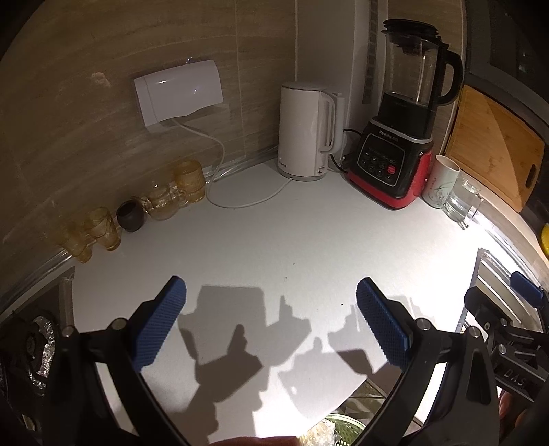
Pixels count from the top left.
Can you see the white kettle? yes
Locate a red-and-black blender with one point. <394, 164>
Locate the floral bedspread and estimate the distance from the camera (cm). I can't spot any floral bedspread.
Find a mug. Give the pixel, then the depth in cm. <439, 182>, 43.3 centimetres
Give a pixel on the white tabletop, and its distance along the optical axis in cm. <274, 240>, 42.0 centimetres
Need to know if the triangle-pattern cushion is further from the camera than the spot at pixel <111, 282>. This photo doesn't show any triangle-pattern cushion.
